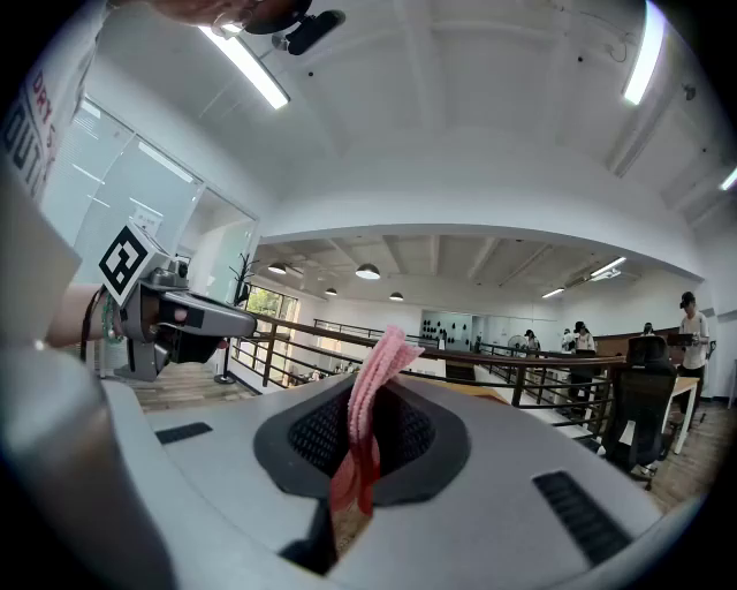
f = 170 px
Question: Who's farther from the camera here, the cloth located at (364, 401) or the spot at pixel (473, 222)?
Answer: the spot at pixel (473, 222)

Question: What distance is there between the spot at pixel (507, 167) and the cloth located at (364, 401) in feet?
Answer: about 8.2 ft

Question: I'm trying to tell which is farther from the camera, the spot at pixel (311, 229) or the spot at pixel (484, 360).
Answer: the spot at pixel (311, 229)

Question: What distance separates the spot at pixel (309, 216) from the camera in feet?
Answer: about 6.9 ft

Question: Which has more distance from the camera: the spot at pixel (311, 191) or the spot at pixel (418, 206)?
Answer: the spot at pixel (311, 191)

